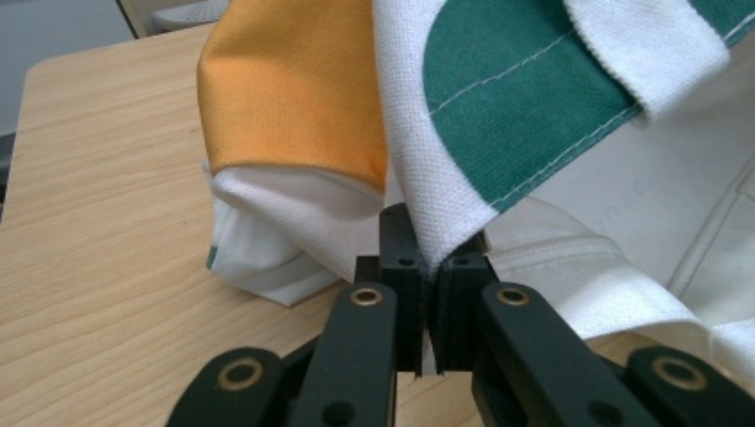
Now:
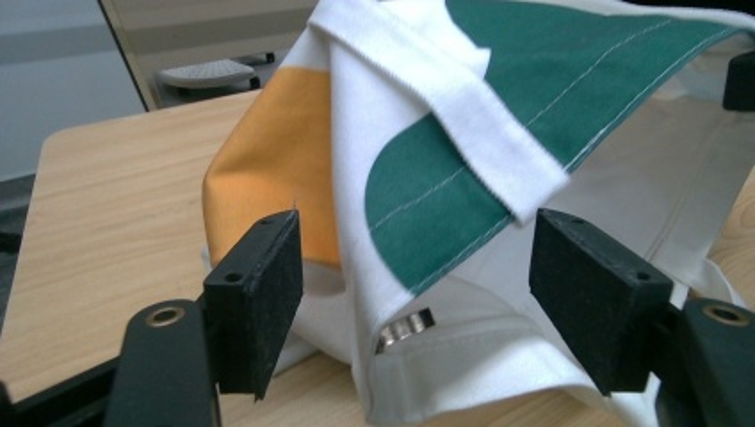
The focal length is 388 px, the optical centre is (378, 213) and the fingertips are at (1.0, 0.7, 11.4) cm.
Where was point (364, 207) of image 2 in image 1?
[422, 80]
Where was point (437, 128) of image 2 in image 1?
out of view
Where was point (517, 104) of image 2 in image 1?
out of view
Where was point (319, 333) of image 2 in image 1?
[344, 261]
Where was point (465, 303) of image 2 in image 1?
[529, 222]
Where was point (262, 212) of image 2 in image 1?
[274, 108]
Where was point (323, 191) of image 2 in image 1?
[350, 85]
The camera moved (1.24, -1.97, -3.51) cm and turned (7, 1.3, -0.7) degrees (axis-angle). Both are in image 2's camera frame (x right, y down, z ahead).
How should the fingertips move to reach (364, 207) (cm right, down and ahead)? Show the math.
Match in image 1: (422, 80)
Lens distortion: small
Corrected for the turn = (422, 80) rotated by (-7, -1.3, 0.7) degrees = (413, 132)
Parallax in y = 132 - 207 = -75 px
Pixels from centre = 132 - 213 = -81 px
Depth = (focal length * move down - pixels from centre * move ahead) / parallax = (388 * (-1.97) - (-81) * (-3.51)) / (-75) = (-764.36 - 284.31) / (-75) = -1048.67 / (-75) = 14.0 cm
Right of the camera = (x - centre x) * depth / focal length = (364 - 378) * 14.0 / 388 = -0.5 cm
Down from the camera = (y - centre y) * depth / focal length = (207 - 213) * 14.0 / 388 = -0.2 cm
From the fingertips = (right, down, depth) - fingertips = (-0.5, -0.2, 14.0) - (1.0, 0.7, 11.4) = (-1.5, -0.9, 2.6) cm
Between the fingers? no
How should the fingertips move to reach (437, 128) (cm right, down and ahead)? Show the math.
Match in image 1: out of view, so can't triangulate
Depth ≈ 14.0 cm
Right of the camera = (x - centre x) * depth / focal length = (437 - 378) * 14.0 / 388 = 2.1 cm
Down from the camera = (y - centre y) * depth / focal length = (128 - 213) * 14.0 / 388 = -3.1 cm
From the fingertips = (right, down, depth) - fingertips = (2.1, -3.1, 14.0) - (1.0, 0.7, 11.4) = (1.1, -3.8, 2.6) cm
Between the fingers? no
